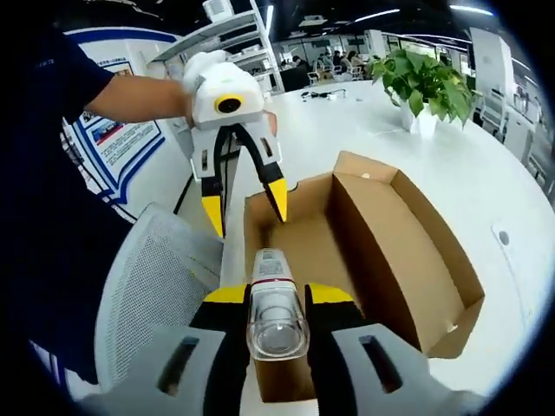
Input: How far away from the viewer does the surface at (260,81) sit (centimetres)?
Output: 184.2 cm
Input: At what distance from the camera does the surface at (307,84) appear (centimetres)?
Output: 242.0 cm
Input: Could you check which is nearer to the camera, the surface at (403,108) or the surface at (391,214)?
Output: the surface at (391,214)
